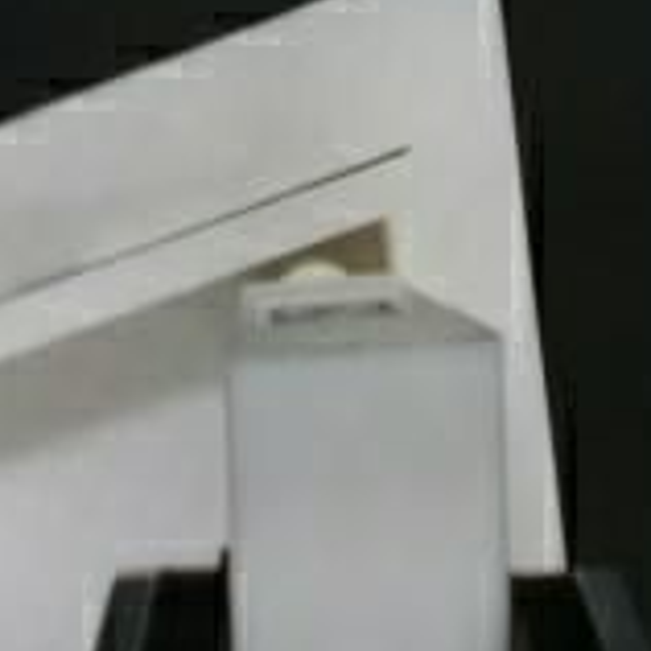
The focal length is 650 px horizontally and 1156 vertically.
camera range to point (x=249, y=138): 0.135 metres
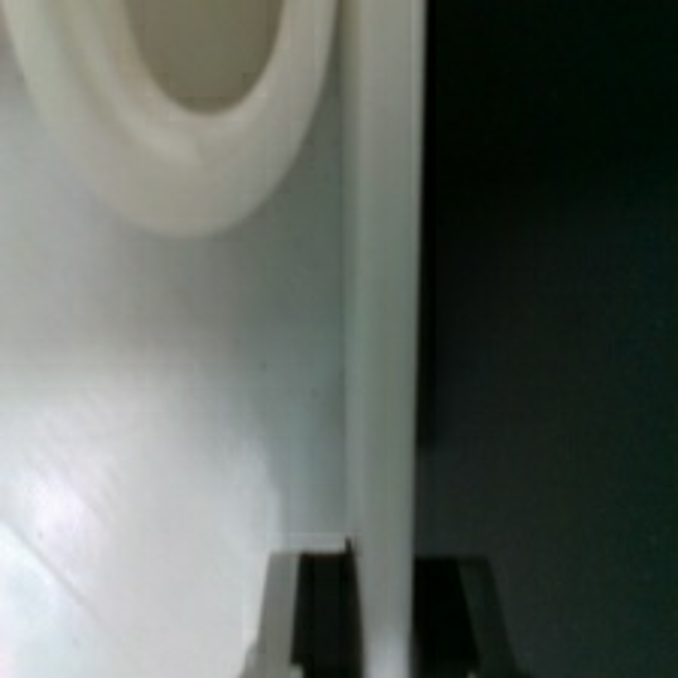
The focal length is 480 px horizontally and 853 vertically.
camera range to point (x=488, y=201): 0.105 metres
